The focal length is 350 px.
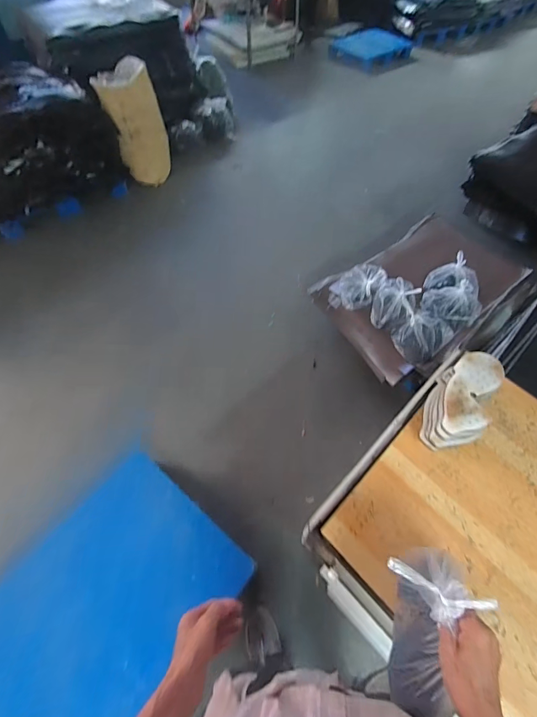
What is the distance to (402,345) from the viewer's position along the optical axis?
58.71 inches

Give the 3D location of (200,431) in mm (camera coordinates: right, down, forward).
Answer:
(-292, 310, 1681)

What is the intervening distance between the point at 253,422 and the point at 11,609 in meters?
0.96

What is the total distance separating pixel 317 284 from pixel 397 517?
1242mm

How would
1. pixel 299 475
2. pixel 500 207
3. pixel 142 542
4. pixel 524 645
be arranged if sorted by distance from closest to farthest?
pixel 524 645
pixel 142 542
pixel 299 475
pixel 500 207

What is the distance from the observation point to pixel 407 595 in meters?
0.62

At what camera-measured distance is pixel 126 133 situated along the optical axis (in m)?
2.21

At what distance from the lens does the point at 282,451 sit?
1.62 metres

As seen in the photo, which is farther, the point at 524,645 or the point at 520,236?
the point at 520,236

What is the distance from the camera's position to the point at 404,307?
1487mm

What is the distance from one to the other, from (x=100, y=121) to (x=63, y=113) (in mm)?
220

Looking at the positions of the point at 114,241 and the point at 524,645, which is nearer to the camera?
the point at 524,645

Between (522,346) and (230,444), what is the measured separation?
1331mm

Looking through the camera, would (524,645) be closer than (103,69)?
Yes

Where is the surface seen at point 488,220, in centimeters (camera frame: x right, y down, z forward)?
(148.4, -93.2, 214.6)

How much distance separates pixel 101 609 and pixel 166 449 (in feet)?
1.79

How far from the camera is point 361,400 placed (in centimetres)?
164.9

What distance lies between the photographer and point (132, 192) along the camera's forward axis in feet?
8.16

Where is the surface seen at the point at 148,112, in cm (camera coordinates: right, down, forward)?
(-77.9, -163.3, 222.9)

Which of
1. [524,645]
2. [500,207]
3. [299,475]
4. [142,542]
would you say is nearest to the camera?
[524,645]

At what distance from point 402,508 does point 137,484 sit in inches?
42.38

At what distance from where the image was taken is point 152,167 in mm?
2455

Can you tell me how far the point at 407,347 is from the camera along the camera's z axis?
4.853ft
